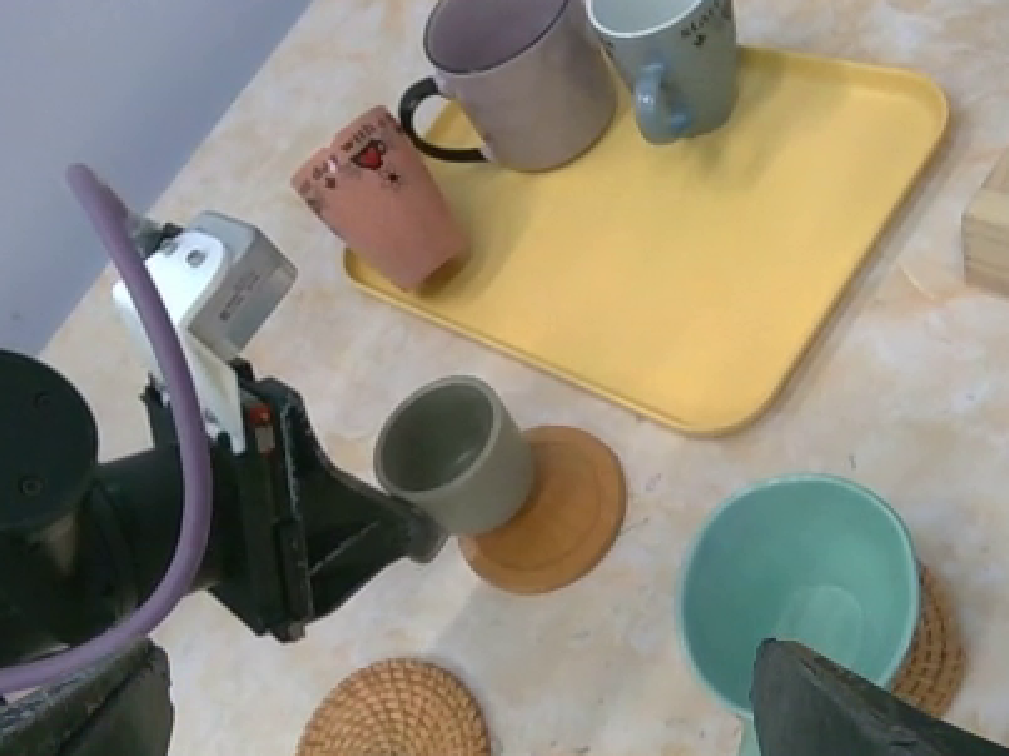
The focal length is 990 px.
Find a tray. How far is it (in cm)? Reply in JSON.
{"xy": [667, 276], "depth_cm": 51.6}
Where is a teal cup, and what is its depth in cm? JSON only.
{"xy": [804, 559], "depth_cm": 39.3}
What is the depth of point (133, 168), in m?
0.807
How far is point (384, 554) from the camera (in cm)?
41.9
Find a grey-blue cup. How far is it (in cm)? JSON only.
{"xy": [659, 6], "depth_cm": 50.5}
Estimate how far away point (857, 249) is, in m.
0.473
